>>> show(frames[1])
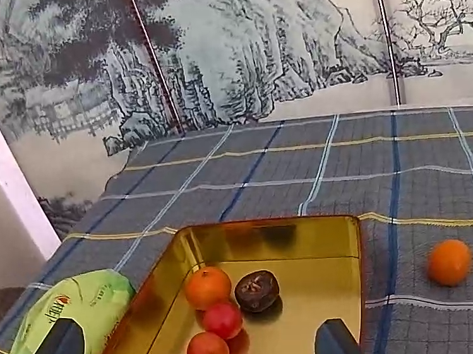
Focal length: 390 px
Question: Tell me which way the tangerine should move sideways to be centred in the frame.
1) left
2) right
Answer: 1) left

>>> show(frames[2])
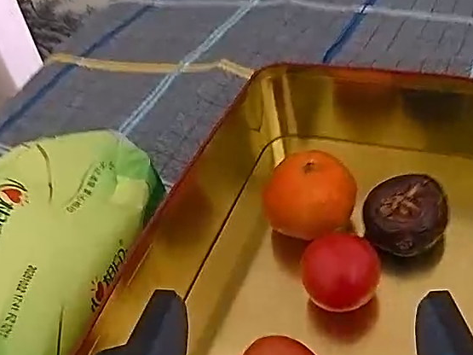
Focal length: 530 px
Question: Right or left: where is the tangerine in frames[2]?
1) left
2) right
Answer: 2) right

